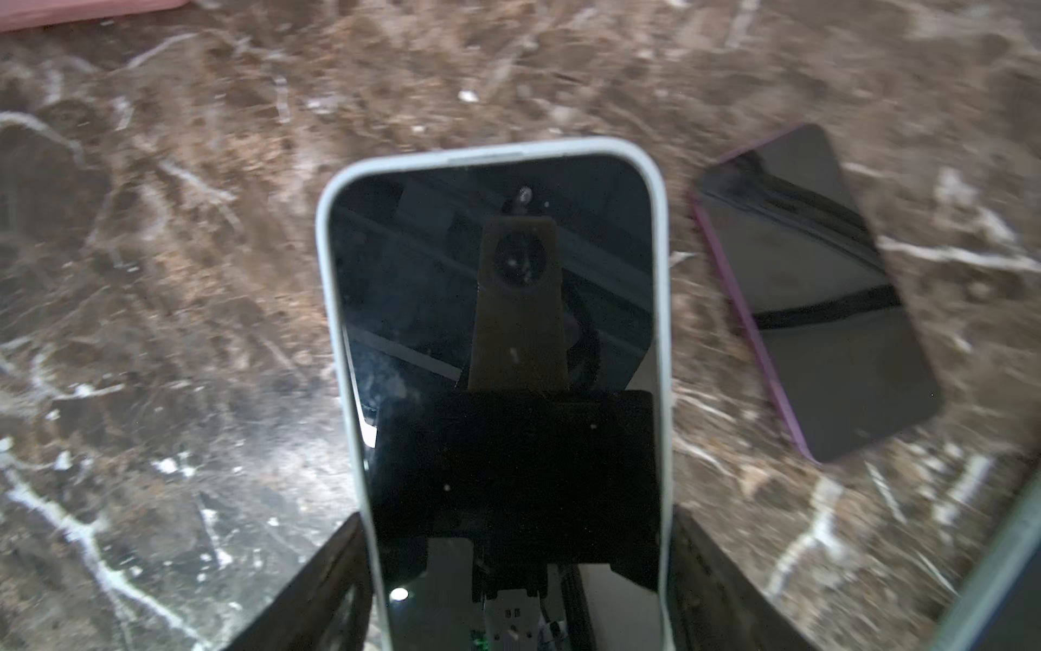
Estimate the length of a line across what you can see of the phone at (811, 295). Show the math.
Actual size ≈ 7.2 cm
Edge pixels: (742, 325), (883, 264)
Apparent size = √((883 - 742)² + (325 - 264)²) = 154 px
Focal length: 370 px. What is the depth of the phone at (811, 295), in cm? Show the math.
Distance from the camera = focal length × actual size / apparent size = 370 × 7.2 / 154 = 17.3 cm
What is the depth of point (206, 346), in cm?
20.1
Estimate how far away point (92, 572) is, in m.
0.203
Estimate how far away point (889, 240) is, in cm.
18.1
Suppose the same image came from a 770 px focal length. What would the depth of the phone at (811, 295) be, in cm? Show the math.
Distance from the camera = focal length × actual size / apparent size = 770 × 7.2 / 154 = 36.0 cm
